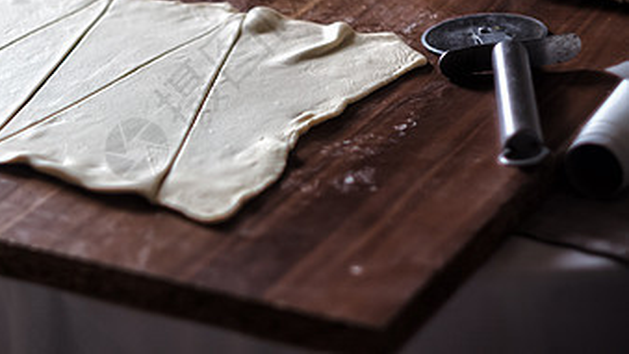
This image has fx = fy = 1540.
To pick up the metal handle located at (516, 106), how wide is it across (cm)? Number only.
2.1
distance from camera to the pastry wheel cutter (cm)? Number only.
90.2
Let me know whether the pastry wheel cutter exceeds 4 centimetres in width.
Yes.
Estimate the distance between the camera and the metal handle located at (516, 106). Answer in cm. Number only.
86.4
